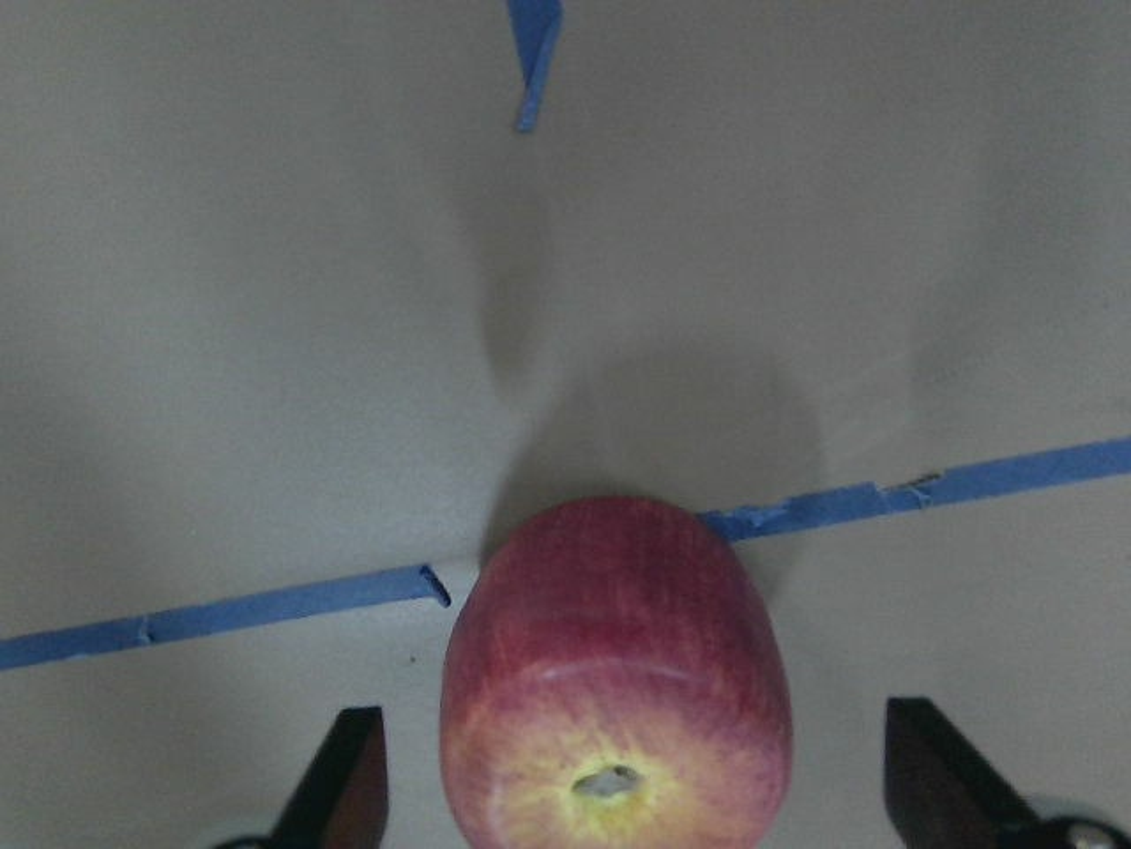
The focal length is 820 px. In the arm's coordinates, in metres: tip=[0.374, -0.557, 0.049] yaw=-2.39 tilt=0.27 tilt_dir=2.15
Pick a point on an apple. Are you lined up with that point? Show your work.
Apple: pixel (610, 680)
Where the gripper would land: (629, 720)
Gap right in the picture ≈ -0.004 m
Gap up in the picture ≈ 0.016 m
Picture right, in the arm's axes = (cos(yaw), sin(yaw)) = (cos(-2.39), sin(-2.39)) = (-0.731, -0.683)
Picture up, in the arm's axes = (-sin(yaw), cos(yaw)) = (0.683, -0.731)
Move = gap right × picture right + gap up × picture up = -0.004 × (-0.731, -0.683) + 0.016 × (0.683, -0.731) = (0.014, -0.009) m
New position = tip + move = (0.374, -0.557) + (0.014, -0.009) = (0.388, -0.566) m
Distance to move = √(0.014² + (-0.009)²) = 0.017 m
Lined up (within 0.02 m)? 0.017 < 0.02, so yes
